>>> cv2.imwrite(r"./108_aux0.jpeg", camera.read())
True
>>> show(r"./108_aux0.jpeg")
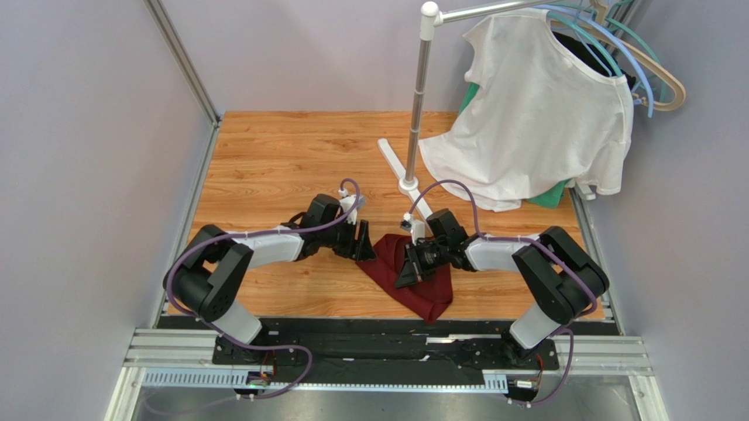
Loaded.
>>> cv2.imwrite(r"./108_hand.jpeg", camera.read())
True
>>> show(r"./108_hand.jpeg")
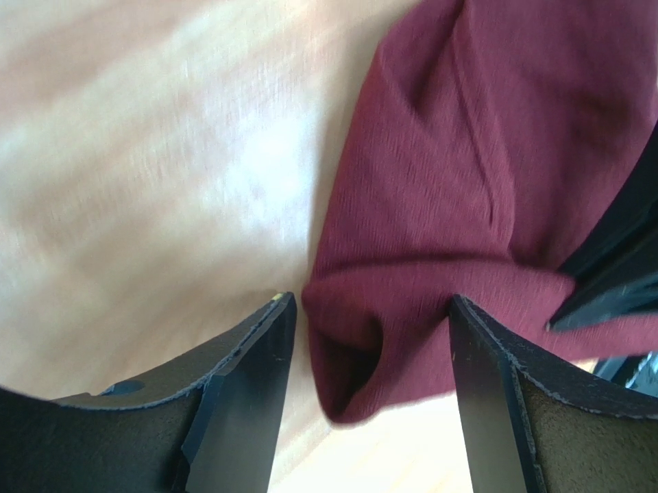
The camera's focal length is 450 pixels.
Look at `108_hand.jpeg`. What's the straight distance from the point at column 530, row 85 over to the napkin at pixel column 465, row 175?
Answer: about 2.3 inches
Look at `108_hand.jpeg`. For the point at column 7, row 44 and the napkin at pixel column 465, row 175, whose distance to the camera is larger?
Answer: the napkin at pixel column 465, row 175
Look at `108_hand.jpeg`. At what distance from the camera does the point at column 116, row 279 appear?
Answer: about 5.2 inches
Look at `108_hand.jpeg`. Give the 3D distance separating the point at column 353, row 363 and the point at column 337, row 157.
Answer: about 2.9 inches
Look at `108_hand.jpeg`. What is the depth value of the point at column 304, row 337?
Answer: about 6.4 inches
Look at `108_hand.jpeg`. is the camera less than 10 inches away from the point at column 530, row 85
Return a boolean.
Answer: true
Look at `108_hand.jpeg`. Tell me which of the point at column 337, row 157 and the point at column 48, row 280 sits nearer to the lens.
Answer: the point at column 48, row 280
